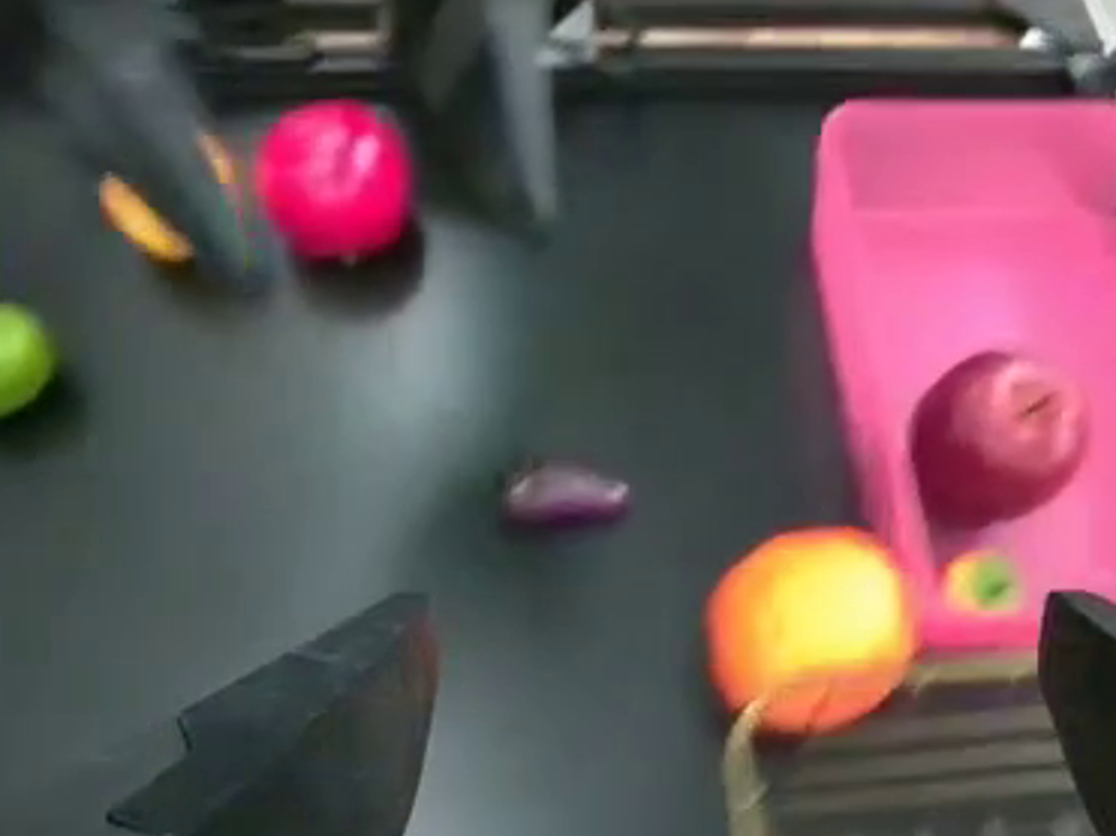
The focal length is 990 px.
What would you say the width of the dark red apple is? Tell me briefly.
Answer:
I'd say 0.065 metres.
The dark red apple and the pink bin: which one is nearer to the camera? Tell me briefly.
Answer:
The dark red apple is nearer.
